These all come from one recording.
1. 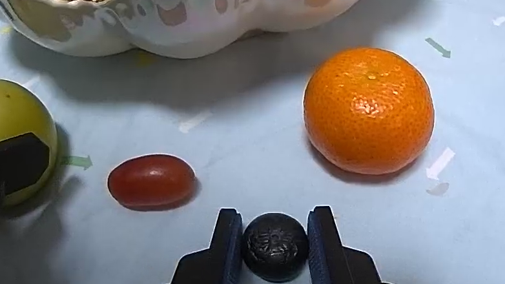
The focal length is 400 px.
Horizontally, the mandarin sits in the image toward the right.
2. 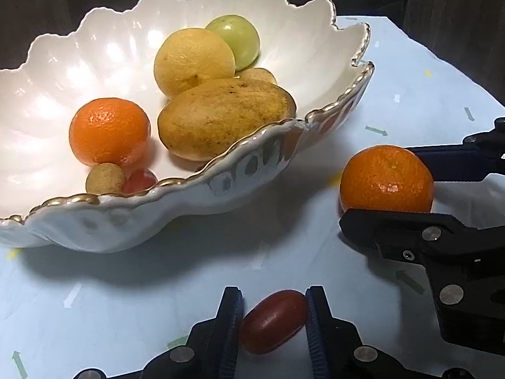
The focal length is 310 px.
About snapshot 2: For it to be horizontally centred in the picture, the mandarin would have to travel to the right.
